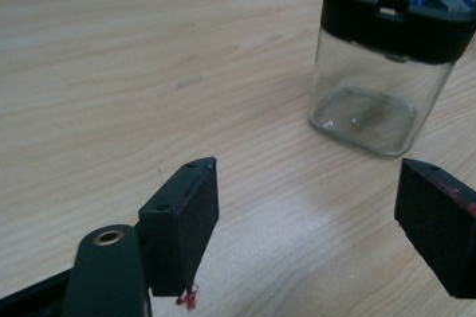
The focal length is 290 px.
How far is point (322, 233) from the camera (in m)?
0.15
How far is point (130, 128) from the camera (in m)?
0.19
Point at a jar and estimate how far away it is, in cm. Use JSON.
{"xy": [393, 43], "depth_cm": 14.2}
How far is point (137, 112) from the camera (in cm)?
20.2
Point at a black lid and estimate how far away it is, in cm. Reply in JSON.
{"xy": [421, 30], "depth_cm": 13.4}
